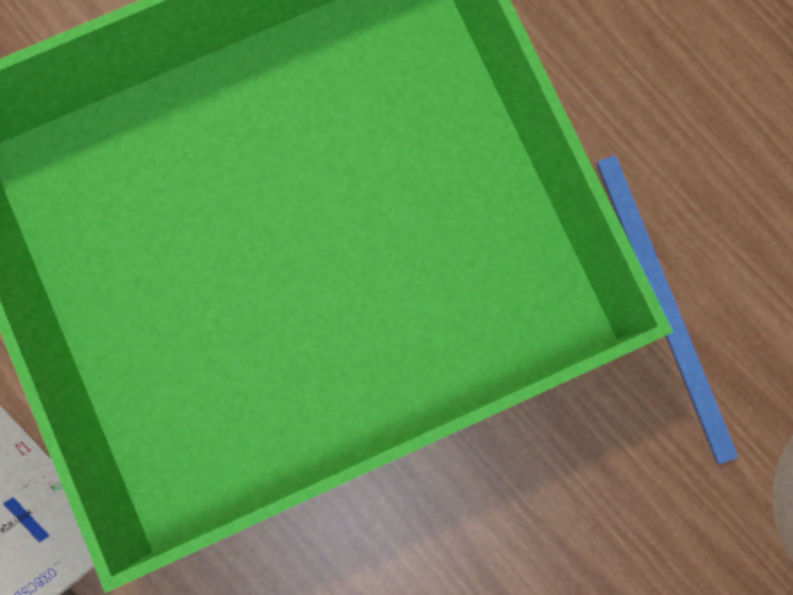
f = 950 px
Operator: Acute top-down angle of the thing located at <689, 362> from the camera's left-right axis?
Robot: About 70 degrees.
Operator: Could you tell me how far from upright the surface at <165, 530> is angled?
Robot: About 90 degrees.
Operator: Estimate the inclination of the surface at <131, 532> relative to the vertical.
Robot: About 0 degrees.
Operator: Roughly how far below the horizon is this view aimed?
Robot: About 83 degrees.
